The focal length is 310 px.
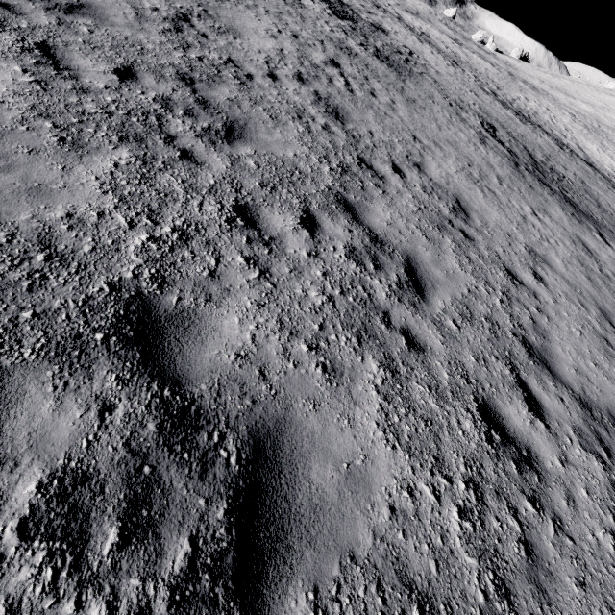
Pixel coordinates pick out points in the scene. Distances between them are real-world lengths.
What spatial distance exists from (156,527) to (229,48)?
10.2 meters

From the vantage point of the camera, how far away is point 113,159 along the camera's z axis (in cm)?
384

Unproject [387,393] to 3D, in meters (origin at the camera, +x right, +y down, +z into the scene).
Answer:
(0.88, 0.94, 3.36)

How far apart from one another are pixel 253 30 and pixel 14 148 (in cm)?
976

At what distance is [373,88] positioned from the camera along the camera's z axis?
11.5m

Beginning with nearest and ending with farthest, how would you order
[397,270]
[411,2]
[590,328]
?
[397,270] → [590,328] → [411,2]

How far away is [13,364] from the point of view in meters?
2.12

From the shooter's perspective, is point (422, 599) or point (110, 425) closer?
point (110, 425)

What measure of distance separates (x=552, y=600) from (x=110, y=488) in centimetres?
376

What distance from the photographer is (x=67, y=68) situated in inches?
182

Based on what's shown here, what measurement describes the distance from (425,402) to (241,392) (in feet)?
6.90

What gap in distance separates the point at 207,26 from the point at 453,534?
11821 mm

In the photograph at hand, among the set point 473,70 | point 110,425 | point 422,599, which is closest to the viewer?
point 110,425

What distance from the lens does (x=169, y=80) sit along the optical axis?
5.73 m

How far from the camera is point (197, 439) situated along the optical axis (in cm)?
232

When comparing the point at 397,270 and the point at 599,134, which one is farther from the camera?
the point at 599,134

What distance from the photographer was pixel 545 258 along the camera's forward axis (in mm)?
7977

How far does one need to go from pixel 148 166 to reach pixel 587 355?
26.4 ft

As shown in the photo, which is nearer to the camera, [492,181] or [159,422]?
[159,422]

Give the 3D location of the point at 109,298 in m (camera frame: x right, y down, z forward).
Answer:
(-1.76, -0.08, 2.72)

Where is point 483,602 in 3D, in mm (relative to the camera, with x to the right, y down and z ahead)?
(1416, 2365, 2469)

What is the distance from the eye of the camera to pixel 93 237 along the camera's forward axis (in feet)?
10.0

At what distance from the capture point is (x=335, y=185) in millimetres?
5852
